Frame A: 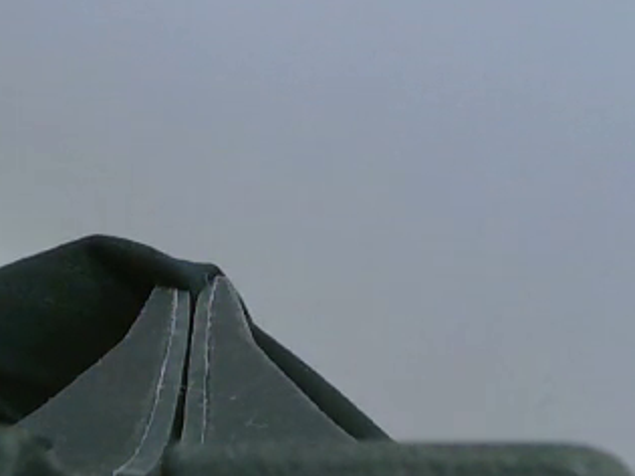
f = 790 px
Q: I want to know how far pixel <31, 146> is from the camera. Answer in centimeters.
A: Around 69.2 cm.
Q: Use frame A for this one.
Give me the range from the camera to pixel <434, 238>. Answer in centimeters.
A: Around 68.9 cm.
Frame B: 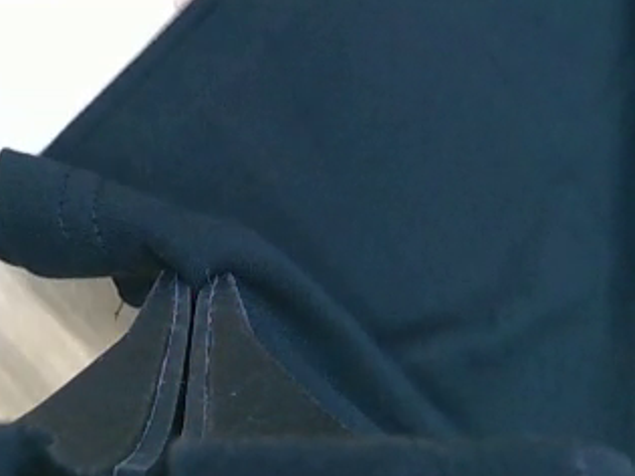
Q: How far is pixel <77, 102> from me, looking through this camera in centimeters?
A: Around 21.8 cm.
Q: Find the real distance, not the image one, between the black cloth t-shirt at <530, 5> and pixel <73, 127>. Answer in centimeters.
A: Around 15.5 cm.
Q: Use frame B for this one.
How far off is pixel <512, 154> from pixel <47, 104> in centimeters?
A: Around 14.8 cm.
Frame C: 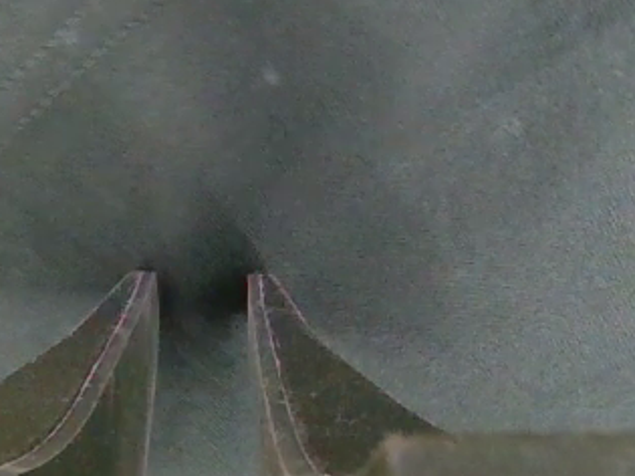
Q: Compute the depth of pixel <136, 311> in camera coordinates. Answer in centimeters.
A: Around 12.4 cm.
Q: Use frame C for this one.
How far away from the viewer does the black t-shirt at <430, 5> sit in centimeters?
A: Around 13.1 cm.
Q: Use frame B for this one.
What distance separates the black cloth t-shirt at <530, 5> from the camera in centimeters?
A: Around 26.6 cm.
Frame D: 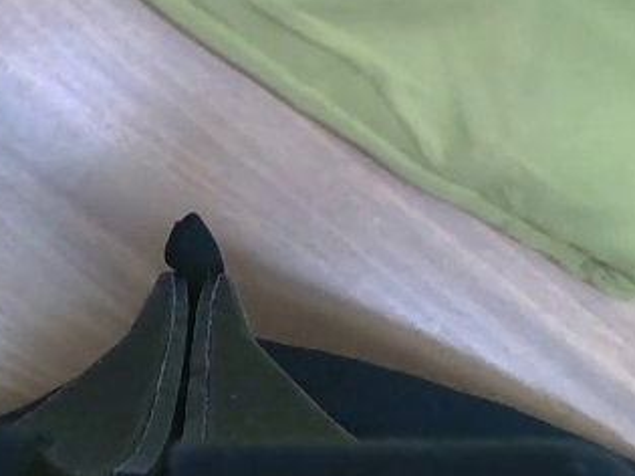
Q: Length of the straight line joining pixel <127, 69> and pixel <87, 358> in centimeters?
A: Around 8.4 cm.
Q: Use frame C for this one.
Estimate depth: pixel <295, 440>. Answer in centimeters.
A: Around 7.6 cm.
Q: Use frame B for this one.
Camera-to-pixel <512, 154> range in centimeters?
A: Around 26.4 cm.
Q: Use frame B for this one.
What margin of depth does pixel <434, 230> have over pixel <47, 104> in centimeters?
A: Around 3.8 cm.
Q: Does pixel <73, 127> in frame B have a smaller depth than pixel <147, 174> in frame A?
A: Yes.
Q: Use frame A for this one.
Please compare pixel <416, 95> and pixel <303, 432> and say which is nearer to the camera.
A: Pixel <303, 432>.
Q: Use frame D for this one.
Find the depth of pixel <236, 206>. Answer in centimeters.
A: Around 23.1 cm.
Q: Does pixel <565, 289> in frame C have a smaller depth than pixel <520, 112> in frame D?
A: Yes.
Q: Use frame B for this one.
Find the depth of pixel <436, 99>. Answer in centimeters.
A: Around 25.4 cm.
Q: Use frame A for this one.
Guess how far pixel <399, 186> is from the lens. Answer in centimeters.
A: Around 67.0 cm.
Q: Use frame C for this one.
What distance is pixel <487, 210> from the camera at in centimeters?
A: Around 14.9 cm.
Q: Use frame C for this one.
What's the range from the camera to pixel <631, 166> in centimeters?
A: Around 14.8 cm.
